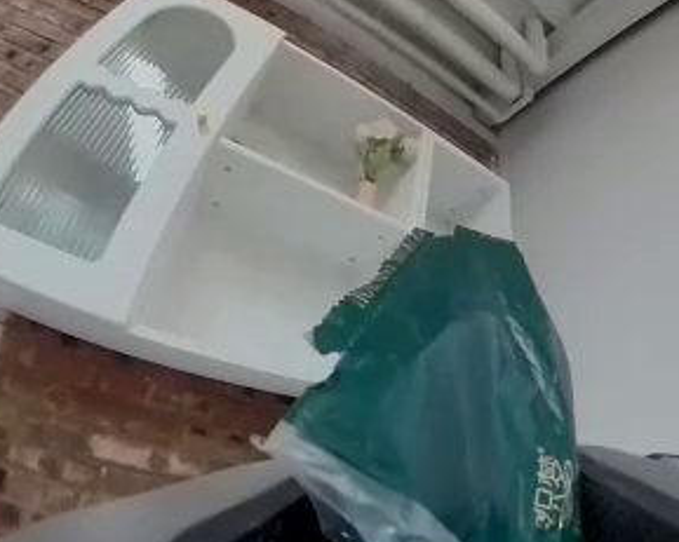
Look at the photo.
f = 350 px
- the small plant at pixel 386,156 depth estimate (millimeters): 776
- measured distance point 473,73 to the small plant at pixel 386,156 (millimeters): 790
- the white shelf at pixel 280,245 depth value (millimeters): 833
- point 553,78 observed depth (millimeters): 1260
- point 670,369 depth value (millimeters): 588
